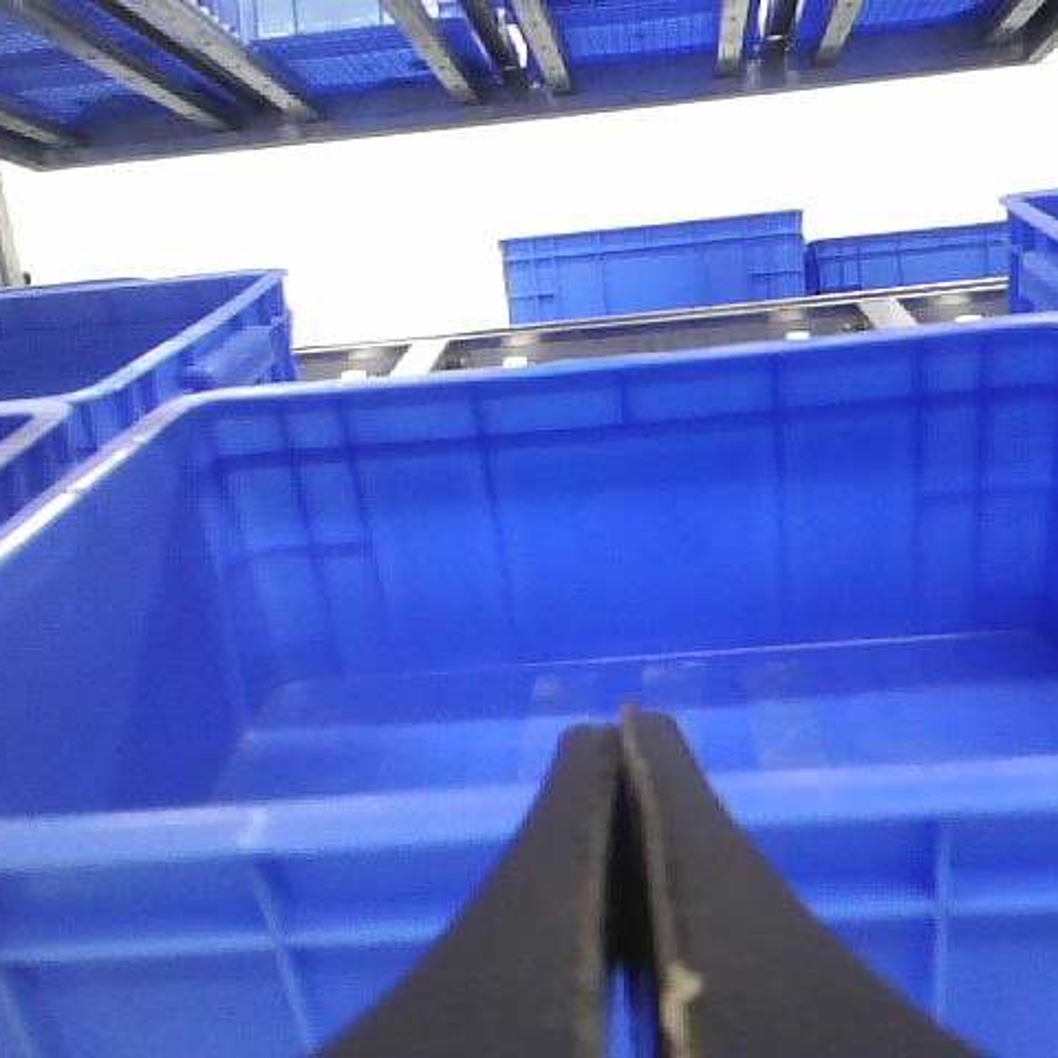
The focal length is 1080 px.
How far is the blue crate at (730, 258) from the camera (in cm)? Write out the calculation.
True size ≈ 41.4 cm
Edges: (506, 282), (802, 252)
Apparent size = √((802 − 506)² + (282 − 252)²) = 298 px
Depth = focal length × true size ÷ apparent size = 1080 × 41.4 ÷ 298 = 150.0 cm
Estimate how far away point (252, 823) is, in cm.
22.6
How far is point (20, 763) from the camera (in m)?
0.359
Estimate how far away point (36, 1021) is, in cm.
24.3
